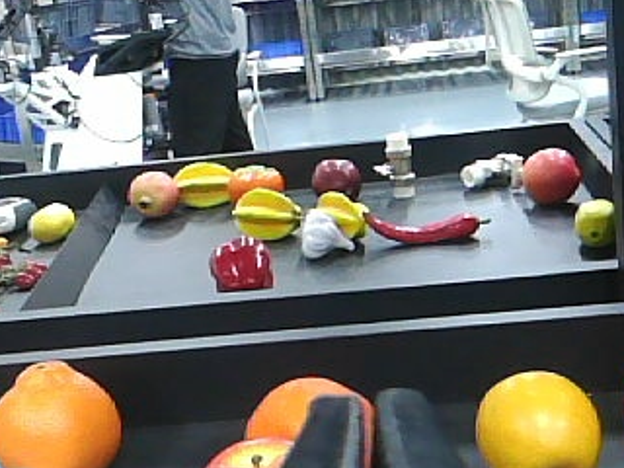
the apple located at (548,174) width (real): 0.074 m
